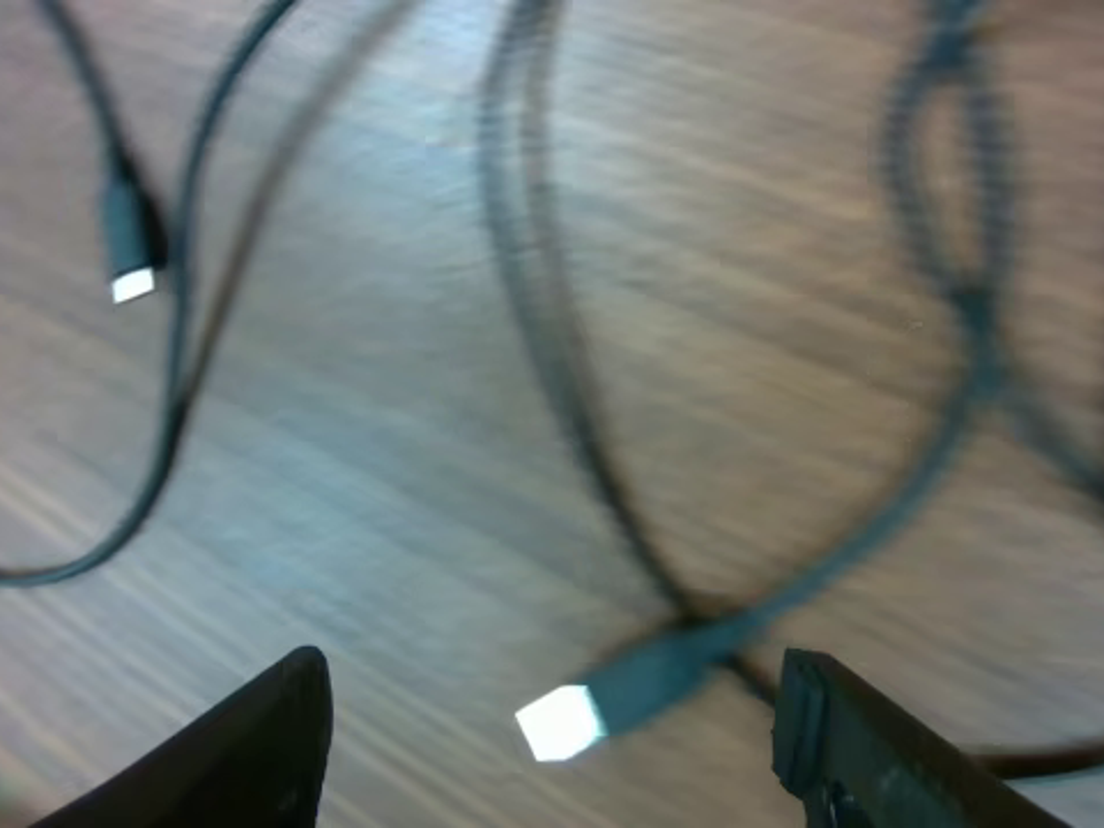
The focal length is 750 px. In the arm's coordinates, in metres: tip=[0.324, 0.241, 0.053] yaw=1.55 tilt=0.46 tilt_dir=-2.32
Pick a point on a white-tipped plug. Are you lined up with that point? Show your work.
White-tipped plug: at (560, 721)
Where the gripper would land: (672, 543)
Offset right in the image ≈ -0.025 m
Offset up in the image ≈ -0.046 m
Image right, in the arm's axes = (cos(yaw), sin(yaw)) = (cos(1.55), sin(1.55)) = (0.021, 1.000)
Image up, in the arm's axes = (-sin(yaw), cos(yaw)) = (-1.000, 0.021)
Move = offset right × image right + offset up × image up = -0.025 × (0.021, 1.000) + (-0.046) × (-1.000, 0.021) = (0.045, -0.026) m
Target = tip + move = (0.324, 0.241) + (0.045, -0.026) = (0.369, 0.215) m
Length of the move = √(0.045² + (-0.026)²) = 0.052 m
Lined up (within 0.02 m)? 0.052 ≥ 0.02, so no
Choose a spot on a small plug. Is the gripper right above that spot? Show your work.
Small plug: at (129, 217)
Where the gripper would land: (672, 543)
Offset right in the image ≈ -0.140 m
Offset up in the image ≈ 0.070 m
Image right, in the arm's axes = (cos(yaw), sin(yaw)) = (cos(1.55), sin(1.55)) = (0.021, 1.000)
Image up, in the arm's axes = (-sin(yaw), cos(yaw)) = (-1.000, 0.021)
Move = offset right × image right + offset up × image up = -0.140 × (0.021, 1.000) + 0.070 × (-1.000, 0.021) = (-0.073, -0.139) m
Target = tip + move = (0.324, 0.241) + (-0.073, -0.139) = (0.251, 0.102) m
Length of the move = √((-0.073)² + (-0.139)²) = 0.157 m
Lined up (within 0.02 m)? 0.157 ≥ 0.02, so no
